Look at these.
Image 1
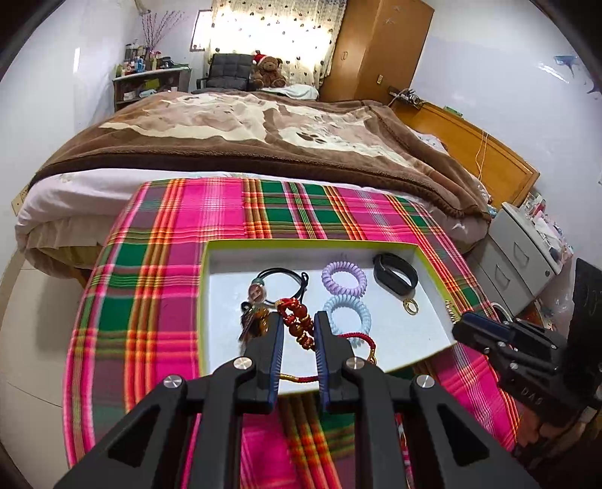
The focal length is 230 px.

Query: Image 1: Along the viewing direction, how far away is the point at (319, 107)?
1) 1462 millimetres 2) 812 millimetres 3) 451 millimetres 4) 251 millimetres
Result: 1
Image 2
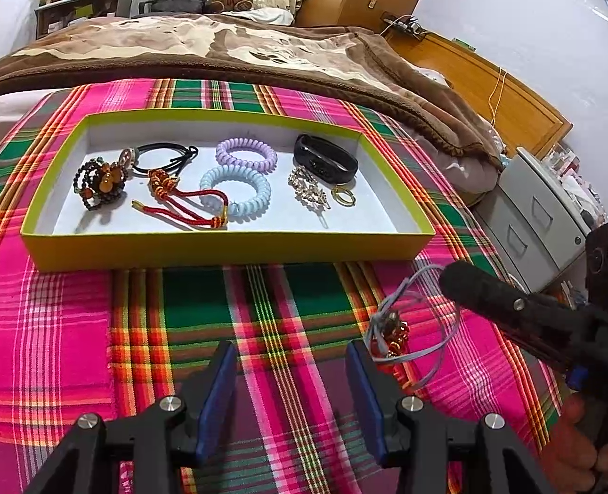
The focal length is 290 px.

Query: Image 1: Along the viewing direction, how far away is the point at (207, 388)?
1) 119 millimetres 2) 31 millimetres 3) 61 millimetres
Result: 3
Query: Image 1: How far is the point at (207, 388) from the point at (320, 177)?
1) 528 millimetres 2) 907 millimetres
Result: 1
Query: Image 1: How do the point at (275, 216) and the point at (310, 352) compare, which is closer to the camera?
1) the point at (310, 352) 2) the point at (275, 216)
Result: 1
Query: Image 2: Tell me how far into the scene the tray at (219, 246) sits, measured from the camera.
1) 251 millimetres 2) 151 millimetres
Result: 2
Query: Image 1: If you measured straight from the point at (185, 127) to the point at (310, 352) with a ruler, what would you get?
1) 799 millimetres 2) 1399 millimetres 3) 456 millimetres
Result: 1
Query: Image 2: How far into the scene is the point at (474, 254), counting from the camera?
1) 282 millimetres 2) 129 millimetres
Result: 1
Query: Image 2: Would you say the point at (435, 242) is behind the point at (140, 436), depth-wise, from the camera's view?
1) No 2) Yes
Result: 2
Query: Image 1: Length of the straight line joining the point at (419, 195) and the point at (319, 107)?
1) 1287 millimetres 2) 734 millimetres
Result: 1
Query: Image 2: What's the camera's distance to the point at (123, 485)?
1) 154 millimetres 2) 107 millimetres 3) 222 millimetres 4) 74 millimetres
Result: 4
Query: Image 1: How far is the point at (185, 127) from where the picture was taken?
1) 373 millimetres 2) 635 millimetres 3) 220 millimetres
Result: 2
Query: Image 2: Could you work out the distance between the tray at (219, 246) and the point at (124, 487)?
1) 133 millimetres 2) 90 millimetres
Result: 1
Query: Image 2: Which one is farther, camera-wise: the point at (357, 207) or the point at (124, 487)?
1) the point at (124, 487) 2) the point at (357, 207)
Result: 2
